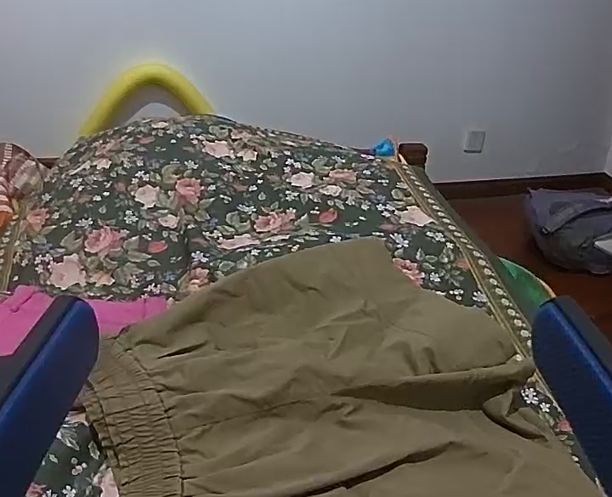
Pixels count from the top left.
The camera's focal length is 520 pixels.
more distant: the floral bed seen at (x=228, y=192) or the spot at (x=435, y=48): The spot at (x=435, y=48)
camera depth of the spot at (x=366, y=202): 0.79 m
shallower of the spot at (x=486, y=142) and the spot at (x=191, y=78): The spot at (x=191, y=78)
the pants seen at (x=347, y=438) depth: 0.41 m
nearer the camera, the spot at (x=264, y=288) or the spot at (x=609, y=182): The spot at (x=264, y=288)
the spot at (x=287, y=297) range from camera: 0.57 m
